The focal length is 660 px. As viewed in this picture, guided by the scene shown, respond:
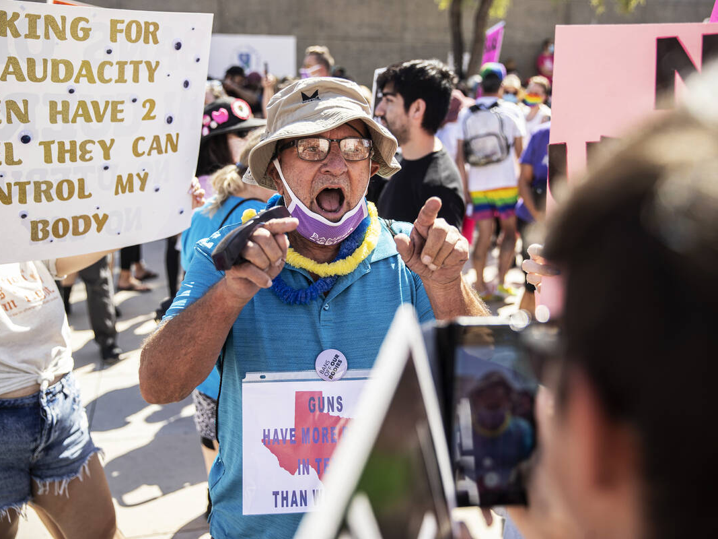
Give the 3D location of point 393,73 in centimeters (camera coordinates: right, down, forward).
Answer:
(21, -119, 400)

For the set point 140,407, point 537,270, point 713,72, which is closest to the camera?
point 713,72

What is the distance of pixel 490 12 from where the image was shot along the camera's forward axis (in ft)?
62.5

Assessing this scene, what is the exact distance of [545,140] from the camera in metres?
5.34

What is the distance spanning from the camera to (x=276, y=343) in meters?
1.75

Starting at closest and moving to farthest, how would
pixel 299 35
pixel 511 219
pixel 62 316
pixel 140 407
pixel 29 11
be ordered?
pixel 29 11 → pixel 62 316 → pixel 140 407 → pixel 511 219 → pixel 299 35

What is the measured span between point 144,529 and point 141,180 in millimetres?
1982

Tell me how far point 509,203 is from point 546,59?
15.2m

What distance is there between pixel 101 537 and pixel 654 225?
245 centimetres

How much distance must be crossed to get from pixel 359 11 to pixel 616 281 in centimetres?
2093

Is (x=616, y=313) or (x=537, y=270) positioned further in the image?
(x=537, y=270)

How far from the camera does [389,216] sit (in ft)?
12.3

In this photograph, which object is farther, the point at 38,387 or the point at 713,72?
the point at 38,387

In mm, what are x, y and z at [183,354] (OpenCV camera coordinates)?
(-446, 216, 1686)

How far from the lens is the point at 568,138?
1.99 m

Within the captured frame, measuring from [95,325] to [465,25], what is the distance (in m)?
18.6

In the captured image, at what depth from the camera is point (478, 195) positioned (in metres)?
6.88

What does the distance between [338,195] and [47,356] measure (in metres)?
1.18

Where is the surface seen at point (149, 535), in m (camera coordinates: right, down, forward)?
(-1.06, 1.34, 3.36)

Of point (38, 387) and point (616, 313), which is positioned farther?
point (38, 387)

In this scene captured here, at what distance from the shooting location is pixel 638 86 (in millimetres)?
1890

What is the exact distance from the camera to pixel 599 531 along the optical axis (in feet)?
1.83

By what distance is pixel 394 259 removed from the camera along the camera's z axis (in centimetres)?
193
